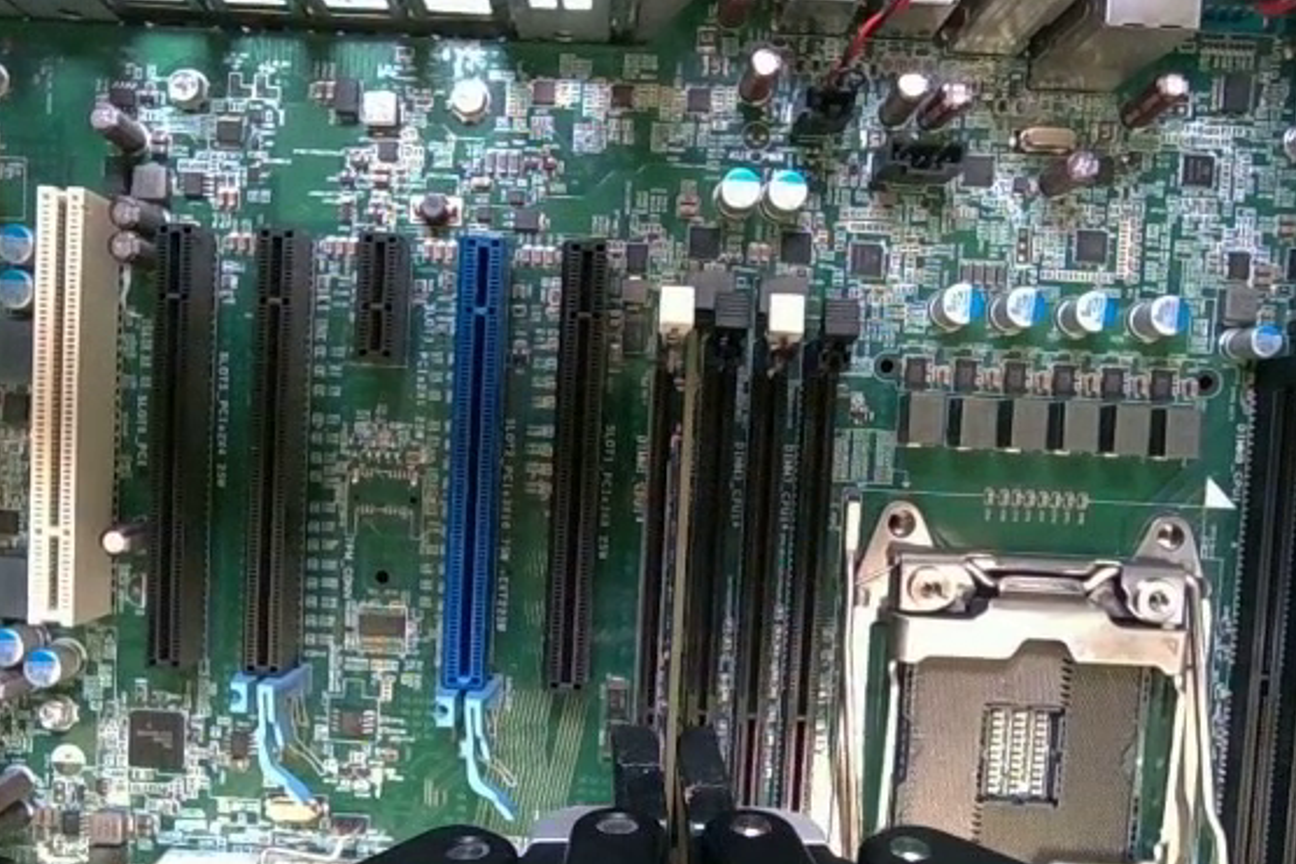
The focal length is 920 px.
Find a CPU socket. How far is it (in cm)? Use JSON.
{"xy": [1024, 720], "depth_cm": 18.8}
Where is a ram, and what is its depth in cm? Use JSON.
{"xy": [679, 627], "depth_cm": 18.4}
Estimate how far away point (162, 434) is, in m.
0.182
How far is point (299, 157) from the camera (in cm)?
18.8
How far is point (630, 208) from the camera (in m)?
0.187
